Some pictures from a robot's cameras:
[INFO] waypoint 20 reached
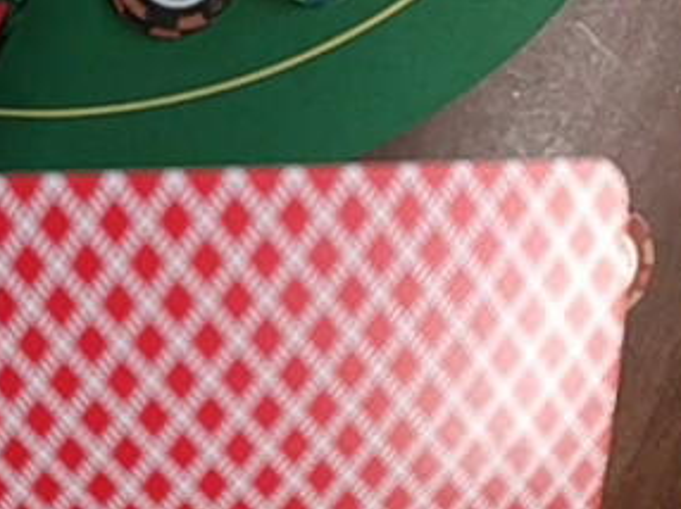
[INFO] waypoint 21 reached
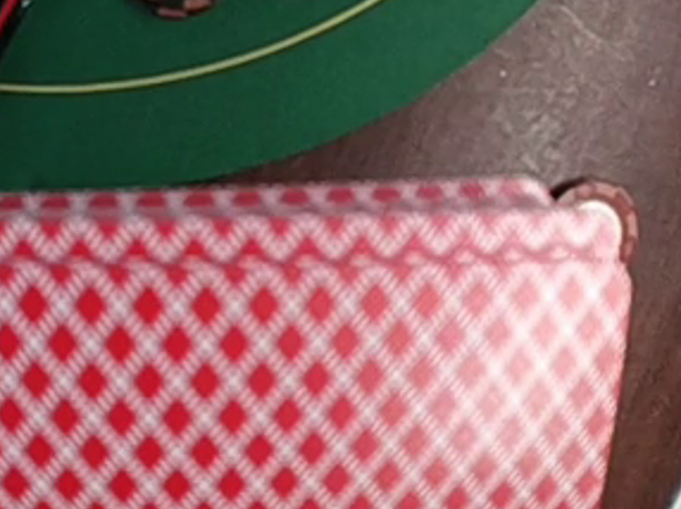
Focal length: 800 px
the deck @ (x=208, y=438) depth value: 5.6 cm.
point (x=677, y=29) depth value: 28.8 cm.
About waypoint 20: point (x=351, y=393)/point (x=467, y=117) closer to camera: Point (x=351, y=393).
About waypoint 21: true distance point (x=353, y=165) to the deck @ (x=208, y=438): 22.6 cm.
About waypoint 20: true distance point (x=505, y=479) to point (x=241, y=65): 20.7 cm.
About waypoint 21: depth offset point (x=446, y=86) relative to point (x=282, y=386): 22.1 cm.
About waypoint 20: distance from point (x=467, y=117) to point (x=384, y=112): 2.9 cm.
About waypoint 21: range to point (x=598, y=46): 28.4 cm.
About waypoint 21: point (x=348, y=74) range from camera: 26.8 cm.
